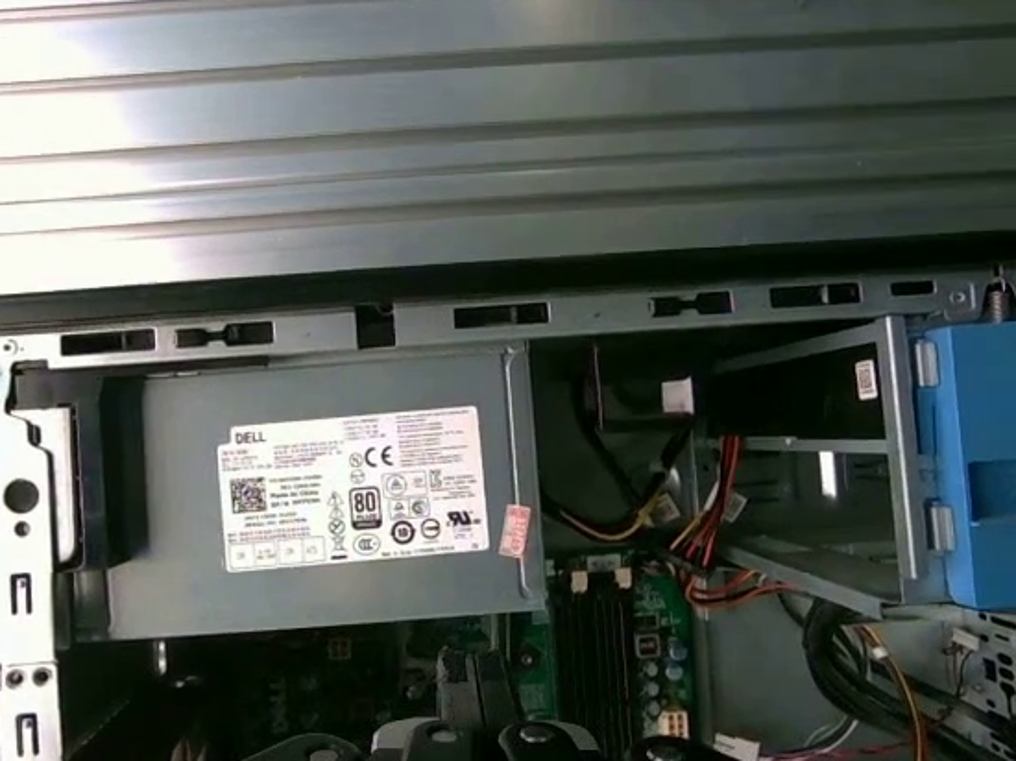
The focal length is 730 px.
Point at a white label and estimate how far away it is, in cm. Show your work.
Location: (377, 486)
Opposite edges: (222, 500), (482, 478)
Size in pixels = √((482 - 222)² + (500 - 478)²) = 261 px
Actual size ≈ 7.6 cm
Distance = focal length · actual size / size in pixels = 730 · 7.6 / 261 = 21.3 cm
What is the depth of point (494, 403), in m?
0.216
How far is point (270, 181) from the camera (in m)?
0.379
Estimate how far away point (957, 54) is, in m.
0.386
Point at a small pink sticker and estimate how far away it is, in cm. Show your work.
Location: (512, 543)
Opposite edges: (510, 556), (519, 505)
Size in pixels = √((519 - 510)² + (556 - 505)²) = 52 px
Actual size ≈ 1.5 cm
Distance = focal length · actual size / size in pixels = 730 · 1.5 / 52 = 21.1 cm
